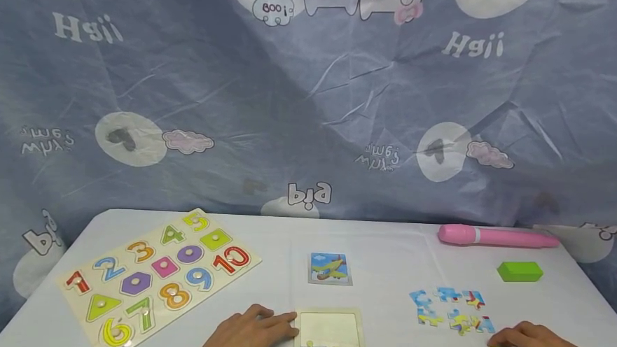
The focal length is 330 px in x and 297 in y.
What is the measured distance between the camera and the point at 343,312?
21.09 inches

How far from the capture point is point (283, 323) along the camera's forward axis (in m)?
0.465

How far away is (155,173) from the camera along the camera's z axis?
2.250 feet

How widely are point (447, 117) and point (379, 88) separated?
0.168m

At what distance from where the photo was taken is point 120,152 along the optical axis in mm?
647

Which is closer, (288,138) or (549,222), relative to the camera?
(288,138)

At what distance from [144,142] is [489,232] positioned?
712 mm

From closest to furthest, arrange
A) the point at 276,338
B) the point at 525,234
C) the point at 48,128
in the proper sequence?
1. the point at 276,338
2. the point at 48,128
3. the point at 525,234

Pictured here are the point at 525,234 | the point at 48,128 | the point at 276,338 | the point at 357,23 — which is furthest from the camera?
the point at 525,234

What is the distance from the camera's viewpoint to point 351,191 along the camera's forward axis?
0.718 metres

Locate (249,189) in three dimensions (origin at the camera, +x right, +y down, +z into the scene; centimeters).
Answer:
(-12.8, 4.0, 70.4)

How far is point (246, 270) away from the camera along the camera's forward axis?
0.606m

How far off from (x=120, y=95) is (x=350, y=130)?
1.316 feet

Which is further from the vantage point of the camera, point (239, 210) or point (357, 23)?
point (239, 210)

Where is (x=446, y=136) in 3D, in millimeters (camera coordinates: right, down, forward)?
(270, -79, 666)

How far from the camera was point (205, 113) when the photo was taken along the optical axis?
59.4cm

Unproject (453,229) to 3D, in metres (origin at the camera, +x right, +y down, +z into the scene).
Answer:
(0.292, 0.126, 0.670)

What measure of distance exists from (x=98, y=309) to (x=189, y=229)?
0.733 feet

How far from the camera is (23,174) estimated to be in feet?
1.889

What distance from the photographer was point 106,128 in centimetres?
60.7

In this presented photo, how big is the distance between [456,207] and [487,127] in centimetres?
20.1

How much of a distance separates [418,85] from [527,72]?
16.7 cm

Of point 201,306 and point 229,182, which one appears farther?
point 229,182
